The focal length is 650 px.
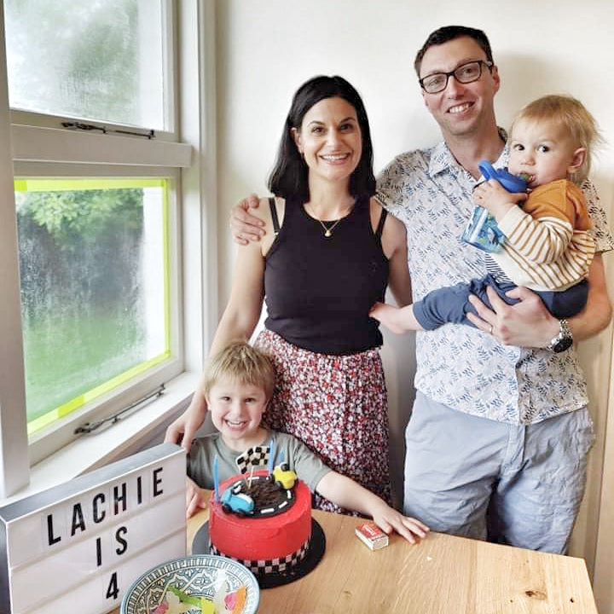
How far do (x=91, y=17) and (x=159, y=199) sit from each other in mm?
557

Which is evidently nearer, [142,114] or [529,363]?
[529,363]

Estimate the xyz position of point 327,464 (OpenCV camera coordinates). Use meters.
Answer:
(0.05, 0.41, 1.70)

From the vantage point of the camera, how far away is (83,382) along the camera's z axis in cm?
169

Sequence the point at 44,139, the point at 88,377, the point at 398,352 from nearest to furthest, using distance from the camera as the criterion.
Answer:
1. the point at 44,139
2. the point at 88,377
3. the point at 398,352

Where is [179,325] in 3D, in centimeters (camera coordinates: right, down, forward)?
(-42, 6, 212)

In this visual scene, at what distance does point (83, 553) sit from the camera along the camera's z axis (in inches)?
38.0

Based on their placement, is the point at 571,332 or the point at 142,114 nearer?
the point at 571,332

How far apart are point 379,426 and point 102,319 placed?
0.81 meters

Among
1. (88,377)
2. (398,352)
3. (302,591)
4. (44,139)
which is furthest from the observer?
(398,352)

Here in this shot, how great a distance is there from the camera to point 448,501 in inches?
63.1

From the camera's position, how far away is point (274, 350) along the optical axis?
5.64ft

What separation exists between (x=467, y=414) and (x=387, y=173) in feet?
2.16

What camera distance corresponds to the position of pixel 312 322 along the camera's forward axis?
1689 millimetres

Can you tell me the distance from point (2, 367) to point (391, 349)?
1.15 metres

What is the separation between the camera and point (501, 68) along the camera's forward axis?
5.96ft

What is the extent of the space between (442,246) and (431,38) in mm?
505

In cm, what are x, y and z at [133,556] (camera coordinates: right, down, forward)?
(-28, 40, 104)

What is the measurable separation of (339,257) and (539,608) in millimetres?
905

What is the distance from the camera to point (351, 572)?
1166 mm

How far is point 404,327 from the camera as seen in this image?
165 centimetres

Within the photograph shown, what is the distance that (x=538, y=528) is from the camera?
1.57 metres

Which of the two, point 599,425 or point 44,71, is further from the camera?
point 599,425
